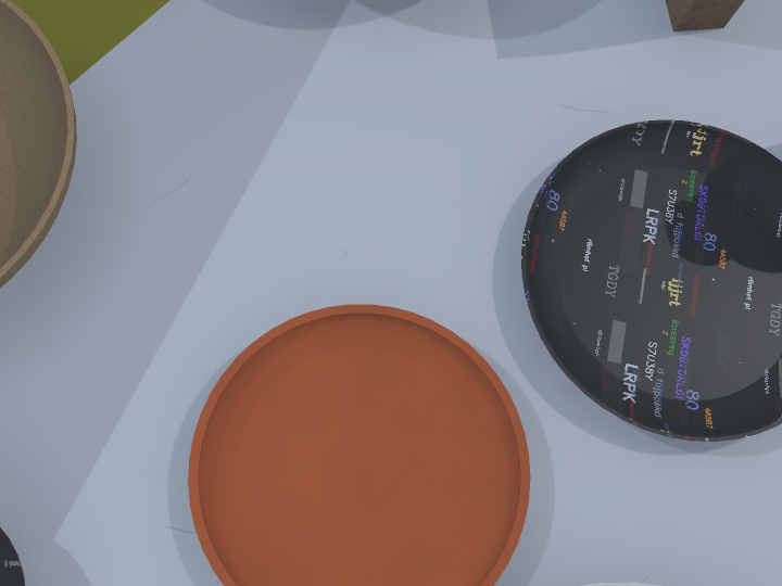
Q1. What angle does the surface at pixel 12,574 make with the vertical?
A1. Around 0 degrees

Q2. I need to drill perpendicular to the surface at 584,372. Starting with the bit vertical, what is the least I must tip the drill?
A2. Around 27 degrees

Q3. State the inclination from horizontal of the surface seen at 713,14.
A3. Around 90 degrees

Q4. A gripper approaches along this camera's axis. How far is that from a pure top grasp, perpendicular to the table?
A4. Around 17 degrees

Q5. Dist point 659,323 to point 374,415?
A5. Around 13.1 cm

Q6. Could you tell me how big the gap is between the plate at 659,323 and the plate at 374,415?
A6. Around 2.3 cm

